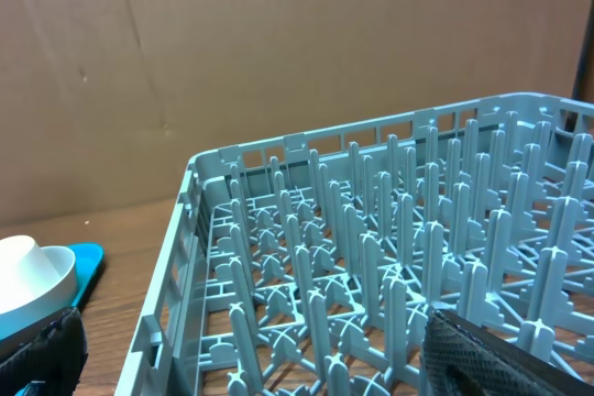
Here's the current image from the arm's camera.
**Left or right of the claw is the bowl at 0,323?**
left

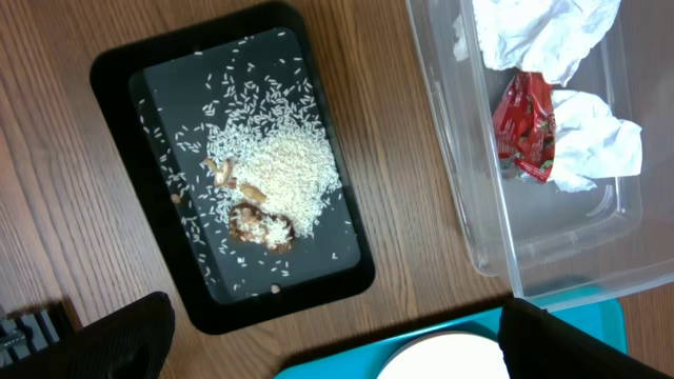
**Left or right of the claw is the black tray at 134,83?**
left

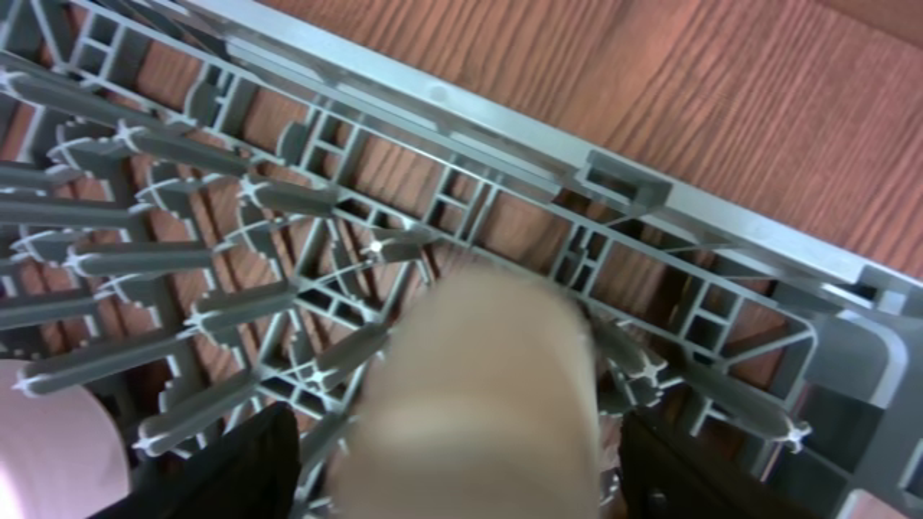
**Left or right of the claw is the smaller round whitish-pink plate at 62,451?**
left

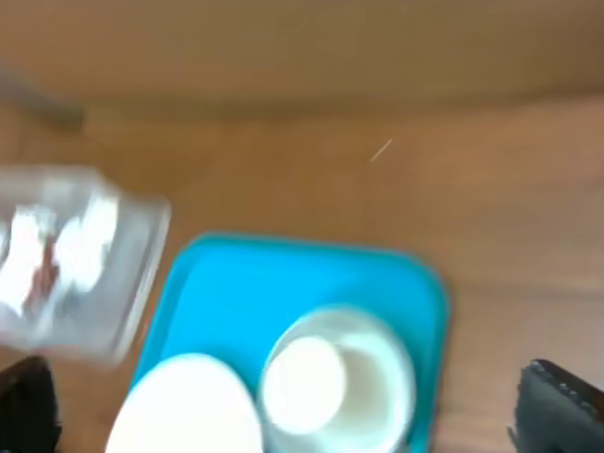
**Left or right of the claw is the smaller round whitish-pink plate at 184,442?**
left

